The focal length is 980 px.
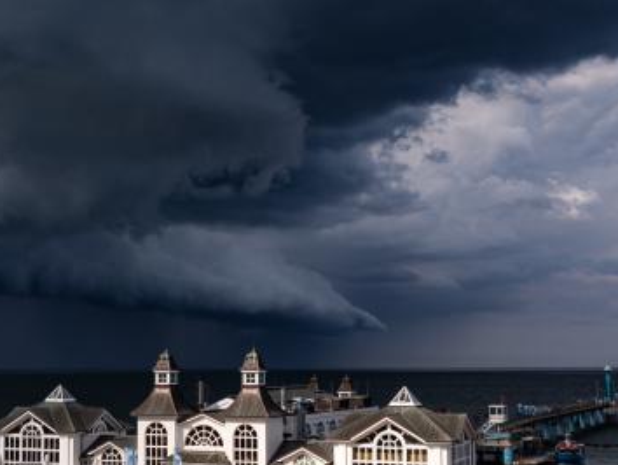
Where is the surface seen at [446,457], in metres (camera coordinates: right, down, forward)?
(7.01, 11.66, 51.06)

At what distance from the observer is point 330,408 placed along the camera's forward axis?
7147cm

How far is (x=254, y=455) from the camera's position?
56544 millimetres

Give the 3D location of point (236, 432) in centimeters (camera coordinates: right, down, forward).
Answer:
(-424, 1172, 5681)

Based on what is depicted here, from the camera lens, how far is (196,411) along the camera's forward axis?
59216 mm

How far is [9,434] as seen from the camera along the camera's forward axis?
203 feet

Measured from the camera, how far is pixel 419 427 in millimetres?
52008

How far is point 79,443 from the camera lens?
197 feet

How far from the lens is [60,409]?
200 feet

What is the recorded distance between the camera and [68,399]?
63.5 meters

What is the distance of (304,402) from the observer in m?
66.6

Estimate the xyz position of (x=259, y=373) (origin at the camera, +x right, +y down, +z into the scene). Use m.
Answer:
(-3.05, 8.62, 59.37)
